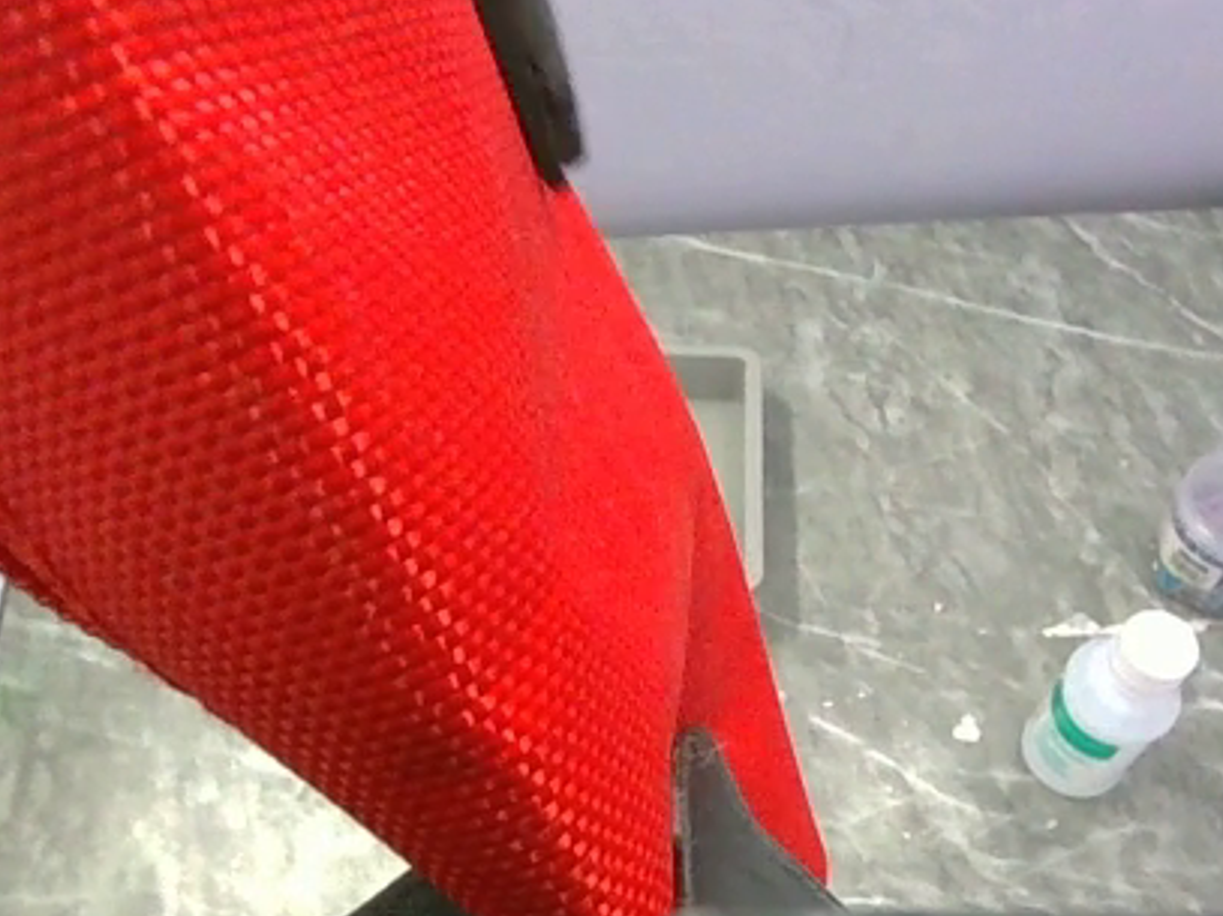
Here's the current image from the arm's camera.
For the white bottle at x=1116, y=701, the width is 4.3 centimetres.
The depth of the white bottle at x=1116, y=701 is 44.8 centimetres.
